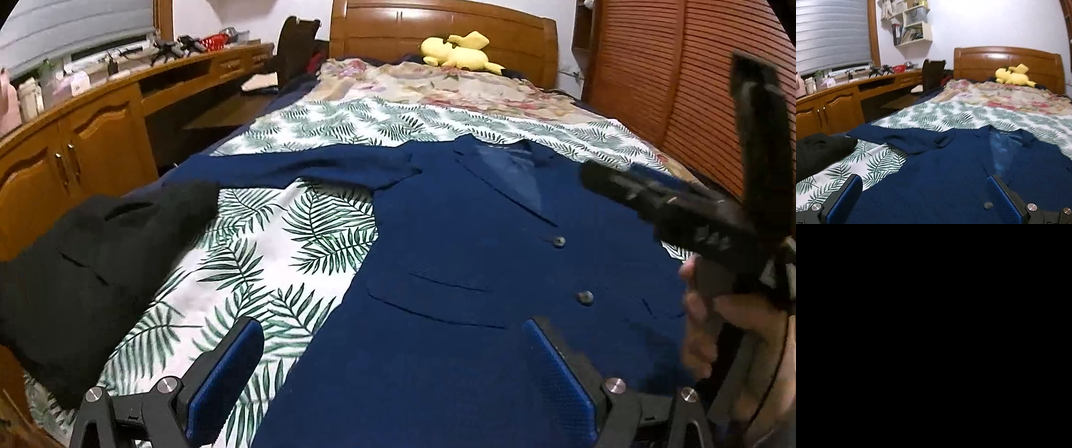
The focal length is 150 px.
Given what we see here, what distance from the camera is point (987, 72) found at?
163.3cm

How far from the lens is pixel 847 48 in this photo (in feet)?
4.726

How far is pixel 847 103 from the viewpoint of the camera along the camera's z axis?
109.7 cm

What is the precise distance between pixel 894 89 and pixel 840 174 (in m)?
1.337

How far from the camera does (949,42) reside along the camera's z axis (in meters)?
1.838

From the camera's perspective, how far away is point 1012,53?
58.29 inches

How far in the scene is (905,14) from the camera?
5.861ft

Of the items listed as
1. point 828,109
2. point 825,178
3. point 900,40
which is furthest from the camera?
point 900,40

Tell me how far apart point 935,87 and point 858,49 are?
1.108 metres

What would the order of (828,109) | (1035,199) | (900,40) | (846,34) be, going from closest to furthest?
(1035,199) → (828,109) → (846,34) → (900,40)

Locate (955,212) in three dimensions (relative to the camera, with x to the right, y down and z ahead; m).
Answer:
(0.047, 0.196, 0.237)

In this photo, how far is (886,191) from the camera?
0.300 metres

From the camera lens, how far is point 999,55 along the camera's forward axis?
5.078 ft

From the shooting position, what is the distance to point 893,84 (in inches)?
62.59

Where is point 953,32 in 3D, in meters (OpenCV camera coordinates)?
(0.276, -1.089, 1.770)

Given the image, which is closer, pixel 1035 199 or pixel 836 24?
pixel 1035 199

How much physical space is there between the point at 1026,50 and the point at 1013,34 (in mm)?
245

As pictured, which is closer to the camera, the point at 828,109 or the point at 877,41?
the point at 828,109

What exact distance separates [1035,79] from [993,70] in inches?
20.15

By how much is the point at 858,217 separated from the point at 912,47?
87.79 inches

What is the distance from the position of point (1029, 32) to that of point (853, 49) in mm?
2155

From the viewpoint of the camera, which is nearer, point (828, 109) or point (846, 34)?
point (828, 109)

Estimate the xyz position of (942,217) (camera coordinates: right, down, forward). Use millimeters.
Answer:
(19, 200, 229)
